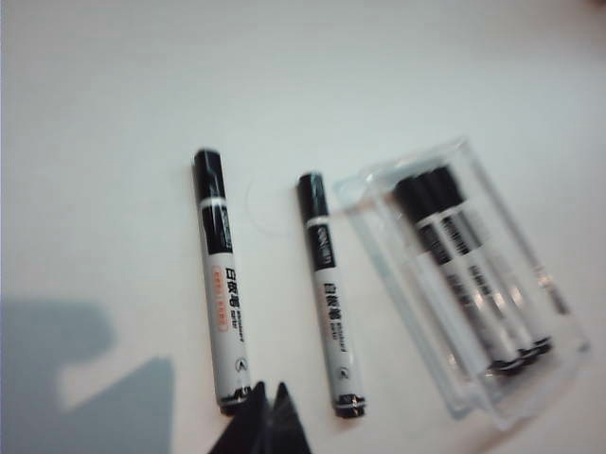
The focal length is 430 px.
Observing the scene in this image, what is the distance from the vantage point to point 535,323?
0.287 m

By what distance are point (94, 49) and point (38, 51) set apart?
0.030m

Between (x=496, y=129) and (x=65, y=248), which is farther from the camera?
(x=496, y=129)

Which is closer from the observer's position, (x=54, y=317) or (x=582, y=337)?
(x=54, y=317)

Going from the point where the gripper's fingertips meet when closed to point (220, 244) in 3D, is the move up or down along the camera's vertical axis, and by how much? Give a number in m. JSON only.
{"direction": "up", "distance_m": 0.029}

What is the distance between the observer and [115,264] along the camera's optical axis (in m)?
0.221

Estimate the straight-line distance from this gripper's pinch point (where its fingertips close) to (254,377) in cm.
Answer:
13.7

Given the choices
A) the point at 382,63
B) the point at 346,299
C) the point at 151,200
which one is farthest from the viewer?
the point at 382,63

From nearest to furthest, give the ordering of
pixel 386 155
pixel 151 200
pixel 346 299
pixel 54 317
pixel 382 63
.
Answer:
1. pixel 54 317
2. pixel 151 200
3. pixel 346 299
4. pixel 386 155
5. pixel 382 63

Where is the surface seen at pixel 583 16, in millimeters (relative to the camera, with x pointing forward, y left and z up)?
(541, -344, 267)

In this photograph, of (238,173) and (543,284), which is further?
(543,284)

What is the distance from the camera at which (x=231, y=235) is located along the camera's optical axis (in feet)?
0.787

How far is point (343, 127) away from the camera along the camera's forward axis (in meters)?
0.315

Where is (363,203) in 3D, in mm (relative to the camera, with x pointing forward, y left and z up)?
(294, -36, 17)

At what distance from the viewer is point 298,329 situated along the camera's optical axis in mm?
243

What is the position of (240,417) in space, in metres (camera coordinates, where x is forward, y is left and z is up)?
(0.083, 0.014, -0.037)

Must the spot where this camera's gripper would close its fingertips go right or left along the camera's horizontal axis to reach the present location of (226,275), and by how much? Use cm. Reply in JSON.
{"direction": "left", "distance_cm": 3.5}

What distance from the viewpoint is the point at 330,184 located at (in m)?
0.291

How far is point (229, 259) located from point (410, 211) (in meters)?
0.130

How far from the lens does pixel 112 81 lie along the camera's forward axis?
0.856ft

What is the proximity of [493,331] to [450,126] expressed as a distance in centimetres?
17.4

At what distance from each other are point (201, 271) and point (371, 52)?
0.239 meters

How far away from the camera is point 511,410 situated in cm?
27.5

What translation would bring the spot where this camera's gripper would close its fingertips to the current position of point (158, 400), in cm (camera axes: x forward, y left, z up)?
(11.0, 6.3, -4.4)

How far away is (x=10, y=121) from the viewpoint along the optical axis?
0.229 metres

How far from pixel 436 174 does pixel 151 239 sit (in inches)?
7.74

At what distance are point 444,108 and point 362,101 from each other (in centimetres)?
8.1
